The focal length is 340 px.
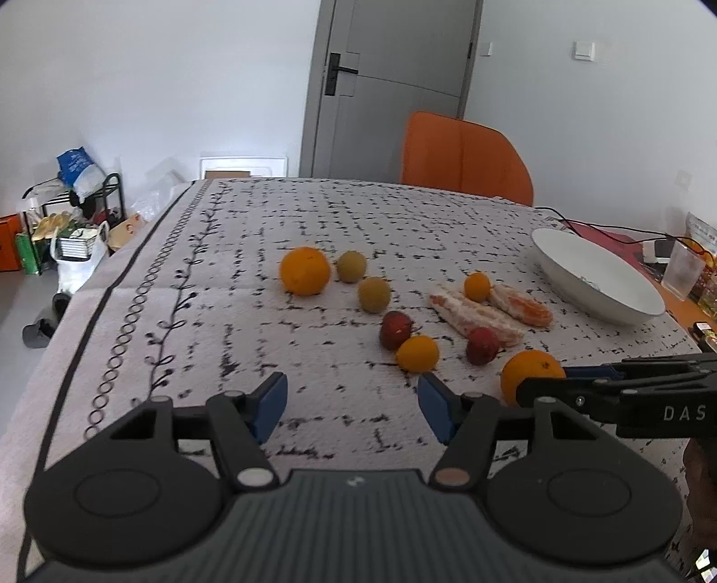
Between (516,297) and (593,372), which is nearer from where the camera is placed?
(593,372)

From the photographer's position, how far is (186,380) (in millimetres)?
167

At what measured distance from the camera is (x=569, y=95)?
3.126 feet

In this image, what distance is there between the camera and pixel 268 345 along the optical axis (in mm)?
204

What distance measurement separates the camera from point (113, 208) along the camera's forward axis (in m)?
1.422

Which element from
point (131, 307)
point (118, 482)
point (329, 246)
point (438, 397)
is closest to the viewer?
point (118, 482)

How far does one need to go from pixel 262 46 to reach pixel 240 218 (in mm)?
1470

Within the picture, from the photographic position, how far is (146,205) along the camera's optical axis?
1346mm

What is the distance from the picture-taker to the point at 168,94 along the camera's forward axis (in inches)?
50.06

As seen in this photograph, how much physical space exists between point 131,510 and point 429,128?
934 millimetres

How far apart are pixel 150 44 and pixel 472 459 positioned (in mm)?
1940

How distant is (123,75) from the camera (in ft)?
3.679

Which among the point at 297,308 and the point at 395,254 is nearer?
the point at 297,308

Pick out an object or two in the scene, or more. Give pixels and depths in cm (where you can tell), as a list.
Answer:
- glass (683,270)
- rack (112,180): 138.1 cm
- small orange (417,354): 19.8 cm
- orange chair (464,161): 89.8 cm
- patterned tablecloth (222,322): 21.4 cm

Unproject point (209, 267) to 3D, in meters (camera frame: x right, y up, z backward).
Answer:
(-0.127, 0.021, -0.267)

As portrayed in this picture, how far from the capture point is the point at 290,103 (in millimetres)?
1478

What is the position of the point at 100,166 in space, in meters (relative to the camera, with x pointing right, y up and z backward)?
(-1.402, 0.692, -1.334)

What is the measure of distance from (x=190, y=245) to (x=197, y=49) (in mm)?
1577
